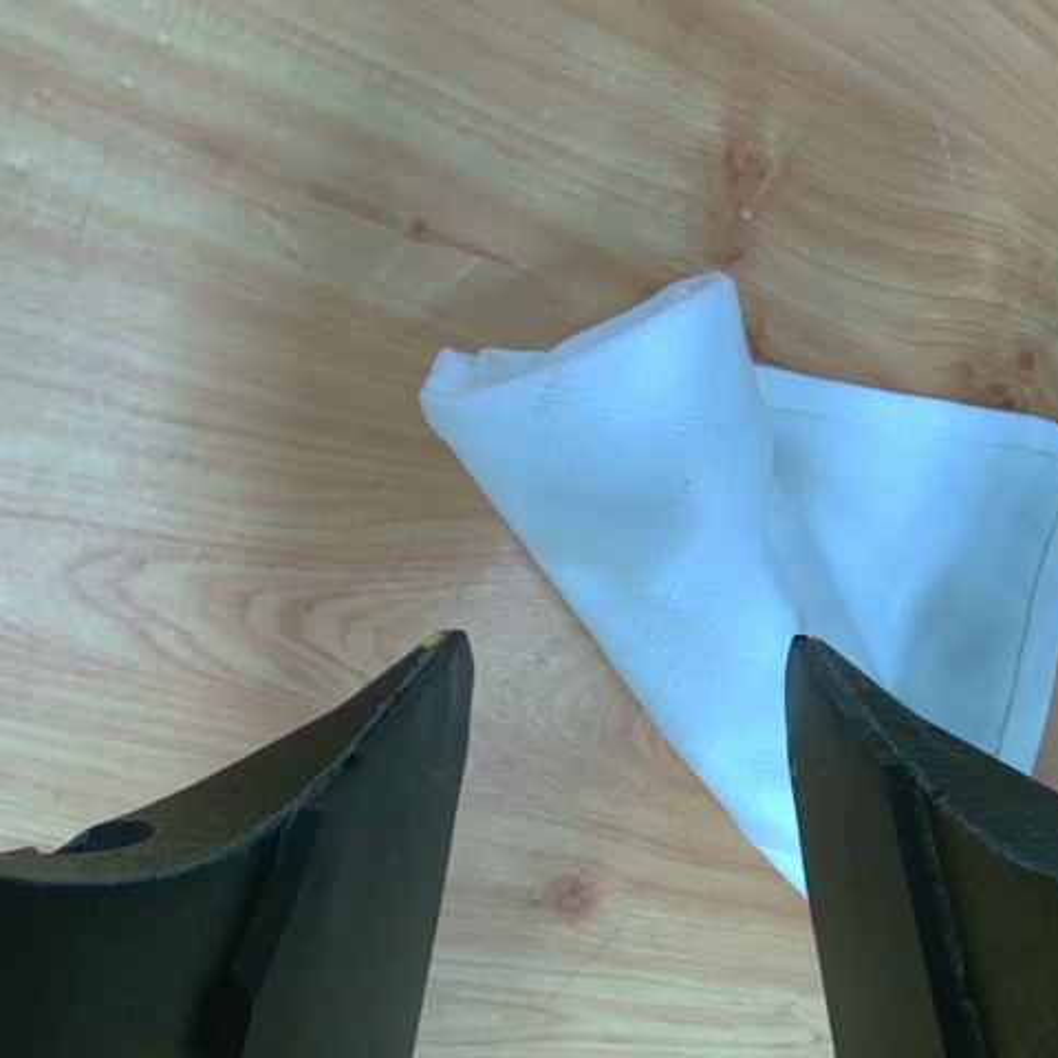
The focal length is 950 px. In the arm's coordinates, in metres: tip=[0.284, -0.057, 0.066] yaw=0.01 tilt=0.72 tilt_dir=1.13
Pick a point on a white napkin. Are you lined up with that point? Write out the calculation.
White napkin: pixel (746, 505)
Spot straight below the gripper: (539, 569)
Error right in the picture ≈ 0.040 m
Error up in the picture ≈ 0.014 m
Picture right, in the arm's axes = (cos(yaw), sin(yaw)) = (cos(0.01), sin(0.01)) = (1.000, 0.010)
Picture up, in the arm's axes = (-sin(yaw), cos(yaw)) = (-0.010, 1.000)
Move = error right × picture right + error up × picture up = 0.040 × (1.000, 0.010) + 0.014 × (-0.010, 1.000) = (0.040, 0.014) m
Target = tip + move = (0.284, -0.057) + (0.040, 0.014) = (0.324, -0.043) m
Length of the move = √(0.040² + 0.014²) = 0.042 m
Lined up (within 0.02 m)? 0.042 ≥ 0.02, so no
